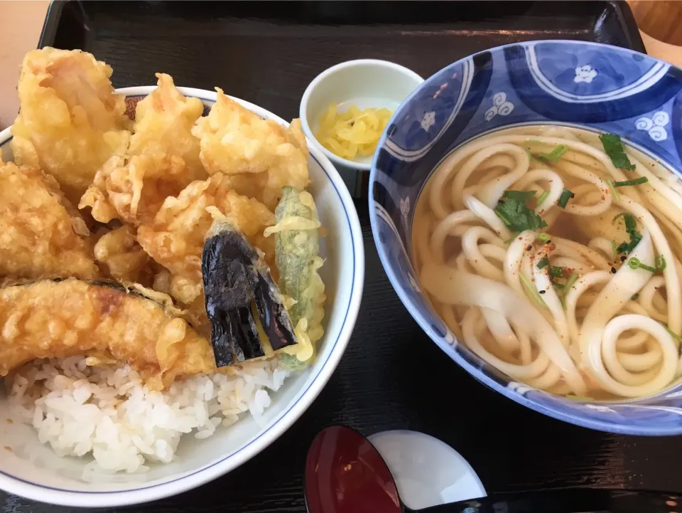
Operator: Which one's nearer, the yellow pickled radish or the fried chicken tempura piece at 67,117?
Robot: the fried chicken tempura piece
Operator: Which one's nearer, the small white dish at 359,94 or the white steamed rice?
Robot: the white steamed rice
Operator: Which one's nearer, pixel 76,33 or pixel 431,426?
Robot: pixel 431,426
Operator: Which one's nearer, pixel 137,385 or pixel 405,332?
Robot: pixel 137,385
